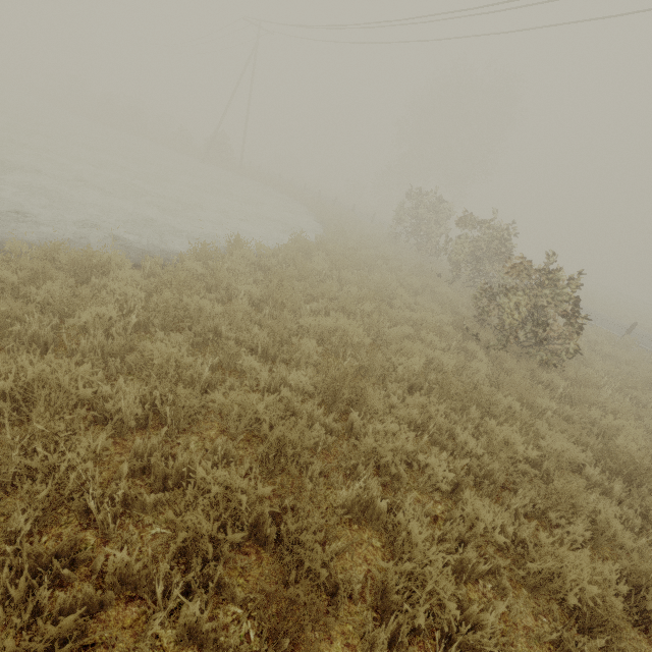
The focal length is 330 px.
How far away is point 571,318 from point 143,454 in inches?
323

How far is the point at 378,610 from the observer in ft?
8.45

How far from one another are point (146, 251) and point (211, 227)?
14.8ft

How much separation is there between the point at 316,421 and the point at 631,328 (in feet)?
60.0

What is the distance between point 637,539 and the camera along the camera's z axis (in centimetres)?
410

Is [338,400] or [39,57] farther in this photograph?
[39,57]

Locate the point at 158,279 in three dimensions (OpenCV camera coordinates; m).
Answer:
(-2.65, -0.73, 5.16)

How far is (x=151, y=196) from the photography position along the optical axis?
44.1 ft

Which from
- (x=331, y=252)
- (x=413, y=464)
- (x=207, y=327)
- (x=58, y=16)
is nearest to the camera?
(x=413, y=464)

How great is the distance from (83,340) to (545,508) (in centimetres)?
570

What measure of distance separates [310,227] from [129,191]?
8.61 m

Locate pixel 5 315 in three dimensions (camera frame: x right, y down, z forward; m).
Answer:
(-3.87, -0.13, 3.94)

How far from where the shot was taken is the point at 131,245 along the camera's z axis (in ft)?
25.5

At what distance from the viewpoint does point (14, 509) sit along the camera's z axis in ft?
7.25

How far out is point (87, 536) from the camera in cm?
240

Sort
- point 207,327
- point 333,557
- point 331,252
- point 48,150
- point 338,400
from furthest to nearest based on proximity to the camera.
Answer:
point 48,150, point 331,252, point 207,327, point 338,400, point 333,557

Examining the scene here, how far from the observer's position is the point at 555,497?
3.73 metres

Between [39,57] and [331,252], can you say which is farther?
[39,57]

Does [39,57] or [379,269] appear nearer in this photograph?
[379,269]

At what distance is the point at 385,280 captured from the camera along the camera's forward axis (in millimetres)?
9750

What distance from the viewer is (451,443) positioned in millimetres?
4348
